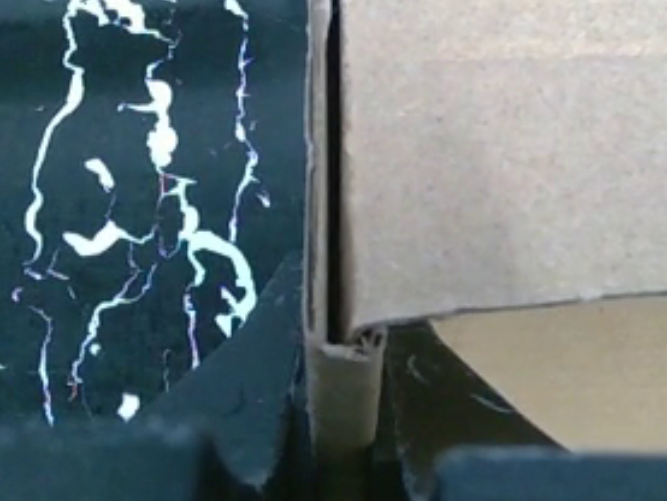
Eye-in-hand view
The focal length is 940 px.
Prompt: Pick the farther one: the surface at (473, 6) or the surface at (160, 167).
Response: the surface at (160, 167)

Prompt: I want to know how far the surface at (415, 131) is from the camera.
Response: ~8.0 cm

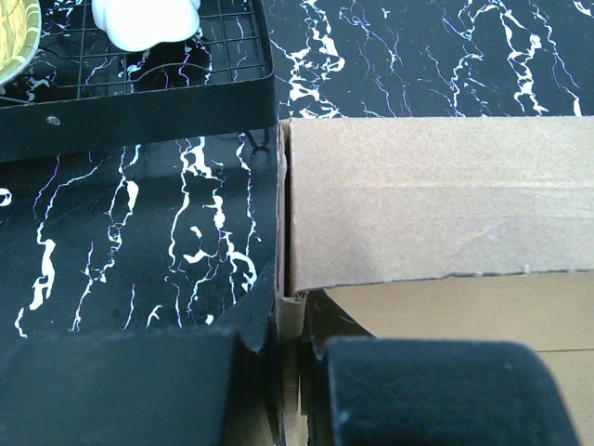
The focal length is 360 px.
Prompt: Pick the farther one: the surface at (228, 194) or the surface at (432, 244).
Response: the surface at (228, 194)

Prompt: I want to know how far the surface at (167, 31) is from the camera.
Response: ~31.6 cm

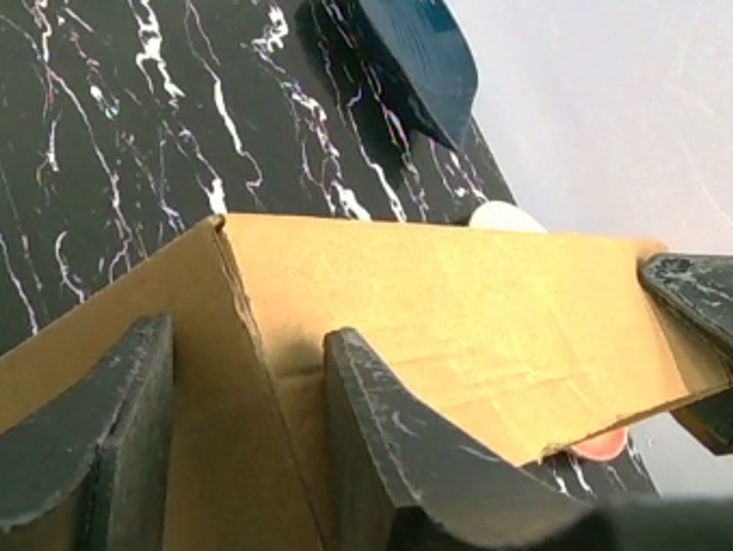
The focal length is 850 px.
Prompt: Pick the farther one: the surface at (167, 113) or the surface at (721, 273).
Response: the surface at (167, 113)

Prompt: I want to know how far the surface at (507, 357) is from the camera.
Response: ~19.9 cm

